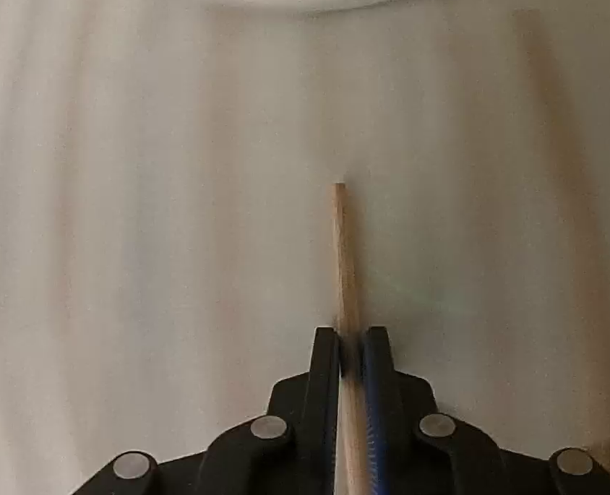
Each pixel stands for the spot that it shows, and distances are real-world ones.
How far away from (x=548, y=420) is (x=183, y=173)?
151 millimetres

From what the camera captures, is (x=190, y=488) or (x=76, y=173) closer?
(x=190, y=488)

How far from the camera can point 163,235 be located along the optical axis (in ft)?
0.50

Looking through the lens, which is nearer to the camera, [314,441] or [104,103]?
[314,441]

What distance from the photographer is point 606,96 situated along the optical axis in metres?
0.13

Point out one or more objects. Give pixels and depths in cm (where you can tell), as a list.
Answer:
- pale striped tabletop [55,240]: 16.0 cm
- light wooden chopstick [344,254]

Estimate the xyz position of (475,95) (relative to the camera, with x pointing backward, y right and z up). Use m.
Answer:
(-0.138, 0.057, 0.052)

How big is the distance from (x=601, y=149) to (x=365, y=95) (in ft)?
0.28

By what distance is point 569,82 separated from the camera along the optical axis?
13.3 cm

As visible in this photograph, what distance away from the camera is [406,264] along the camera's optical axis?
0.14 metres

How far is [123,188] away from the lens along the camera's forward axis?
0.514 ft

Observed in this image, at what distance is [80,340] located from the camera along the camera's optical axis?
0.15m

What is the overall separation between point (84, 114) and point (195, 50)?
0.176 feet

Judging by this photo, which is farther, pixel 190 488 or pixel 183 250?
pixel 183 250

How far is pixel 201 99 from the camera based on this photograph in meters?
0.15

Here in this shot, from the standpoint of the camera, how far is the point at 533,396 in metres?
0.13

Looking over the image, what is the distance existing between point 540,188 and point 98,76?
175mm

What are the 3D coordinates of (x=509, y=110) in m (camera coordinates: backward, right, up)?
(-0.136, 0.069, 0.046)
